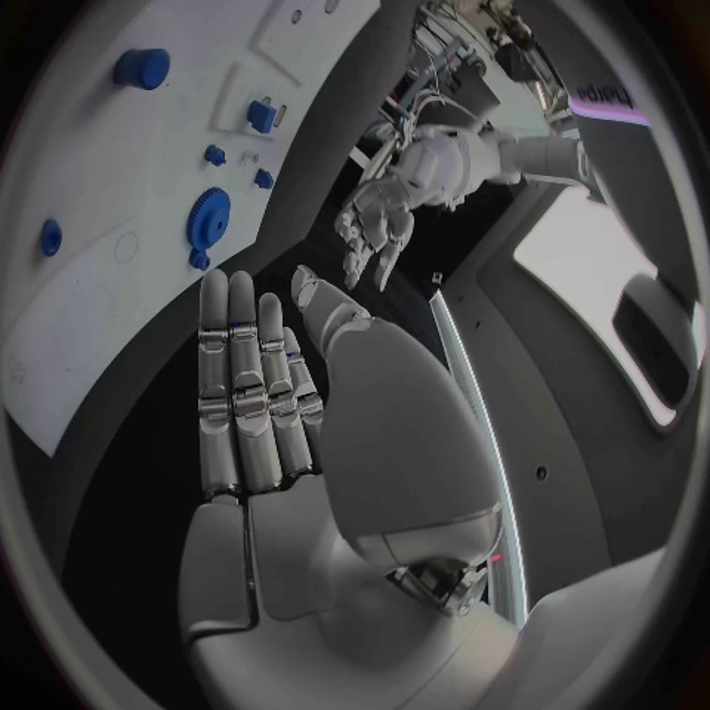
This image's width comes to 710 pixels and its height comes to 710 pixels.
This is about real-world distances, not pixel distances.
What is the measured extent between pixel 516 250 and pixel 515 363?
1.21 meters

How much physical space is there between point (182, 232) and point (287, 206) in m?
0.29

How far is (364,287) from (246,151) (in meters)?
1.40

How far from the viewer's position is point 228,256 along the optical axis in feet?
0.89

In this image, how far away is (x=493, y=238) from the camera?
86.03 inches

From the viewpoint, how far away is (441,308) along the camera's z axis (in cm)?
267.0

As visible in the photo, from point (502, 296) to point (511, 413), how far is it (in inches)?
43.23

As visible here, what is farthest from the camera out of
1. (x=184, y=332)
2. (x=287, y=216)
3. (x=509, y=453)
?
(x=509, y=453)

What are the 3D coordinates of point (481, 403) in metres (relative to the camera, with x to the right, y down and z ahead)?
(1.097, 0.323, 1.428)

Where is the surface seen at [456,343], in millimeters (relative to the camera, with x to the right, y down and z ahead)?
(1202, -98, 2058)

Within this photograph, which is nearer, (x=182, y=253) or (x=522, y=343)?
(x=182, y=253)

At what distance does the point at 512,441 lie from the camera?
3.431 feet

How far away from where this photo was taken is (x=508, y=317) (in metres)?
1.55

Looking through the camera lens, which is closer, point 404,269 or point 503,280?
point 503,280

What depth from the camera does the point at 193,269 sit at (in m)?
0.20

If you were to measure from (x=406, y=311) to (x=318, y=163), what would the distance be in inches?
67.21

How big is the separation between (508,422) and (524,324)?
752 mm

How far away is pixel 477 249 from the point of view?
2.48m

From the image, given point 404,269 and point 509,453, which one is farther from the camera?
point 404,269

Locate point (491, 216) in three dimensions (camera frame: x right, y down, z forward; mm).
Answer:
(2081, -1619, 2215)

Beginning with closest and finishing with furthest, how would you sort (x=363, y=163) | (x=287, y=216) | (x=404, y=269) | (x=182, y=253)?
(x=182, y=253) → (x=287, y=216) → (x=363, y=163) → (x=404, y=269)

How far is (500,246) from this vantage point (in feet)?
6.62

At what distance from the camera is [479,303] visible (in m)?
1.99
